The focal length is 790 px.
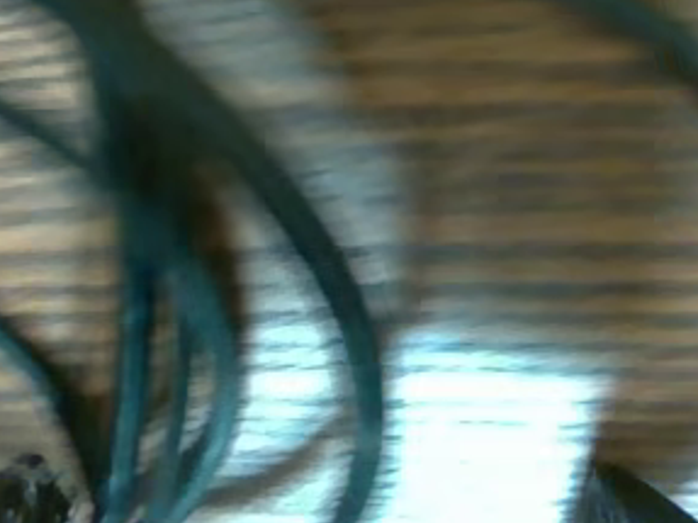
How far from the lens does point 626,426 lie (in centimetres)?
9.6

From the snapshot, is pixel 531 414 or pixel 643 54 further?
pixel 531 414

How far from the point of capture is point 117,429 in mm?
107

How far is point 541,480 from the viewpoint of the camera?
0.102 m

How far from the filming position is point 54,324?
0.336ft

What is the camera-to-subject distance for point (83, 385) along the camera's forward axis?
106 millimetres

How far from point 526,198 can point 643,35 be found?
0.066ft

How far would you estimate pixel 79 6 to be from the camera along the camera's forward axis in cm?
8.2

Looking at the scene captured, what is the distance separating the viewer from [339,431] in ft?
0.339

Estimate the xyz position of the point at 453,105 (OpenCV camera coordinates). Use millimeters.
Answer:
(11, -16, 82)

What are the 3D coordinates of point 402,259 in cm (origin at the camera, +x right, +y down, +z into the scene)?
(0.6, 0.0, 9.1)

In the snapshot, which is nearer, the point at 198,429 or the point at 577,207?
the point at 577,207

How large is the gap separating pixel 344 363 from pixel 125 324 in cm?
2.8

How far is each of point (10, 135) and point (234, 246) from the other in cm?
2.9

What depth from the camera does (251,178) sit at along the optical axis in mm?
89

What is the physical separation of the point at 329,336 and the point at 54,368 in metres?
0.038

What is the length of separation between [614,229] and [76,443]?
0.253 ft

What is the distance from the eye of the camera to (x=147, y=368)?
4.05 inches

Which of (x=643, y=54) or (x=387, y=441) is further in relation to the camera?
(x=387, y=441)

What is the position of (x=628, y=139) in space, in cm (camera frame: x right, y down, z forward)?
(2.9, -1.3, 8.1)

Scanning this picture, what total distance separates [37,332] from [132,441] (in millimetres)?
19
